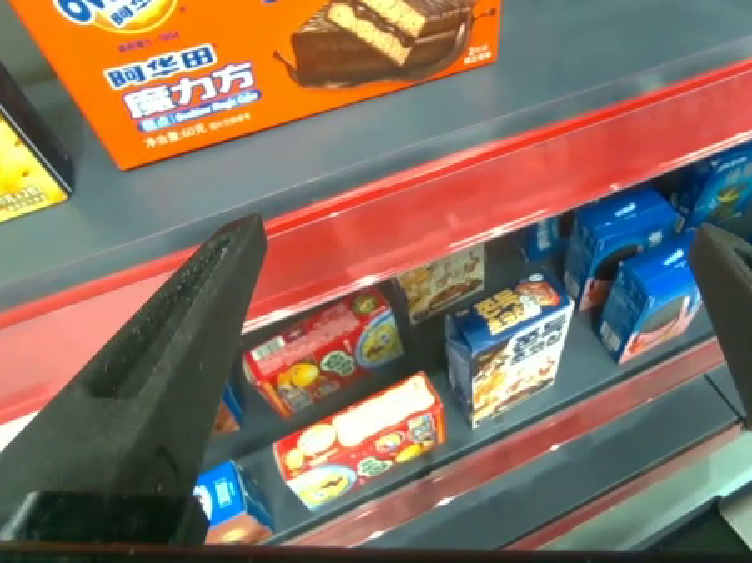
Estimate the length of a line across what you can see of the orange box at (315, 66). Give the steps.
Real size ≈ 15.8 cm
Edge pixels: (54, 66), (477, 66)
Size in pixels = 477 - 54 = 423 px
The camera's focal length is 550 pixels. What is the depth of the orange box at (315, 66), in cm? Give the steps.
Depth = focal length · real size / size in pixels = 550 · 15.8 / 423 = 20.5 cm
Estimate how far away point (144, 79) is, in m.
0.187
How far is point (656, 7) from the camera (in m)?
0.275
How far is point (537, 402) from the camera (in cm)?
53.3
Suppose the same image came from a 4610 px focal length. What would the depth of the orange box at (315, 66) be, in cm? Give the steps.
Depth = focal length · real size / size in pixels = 4610 · 15.8 / 423 = 172.2 cm
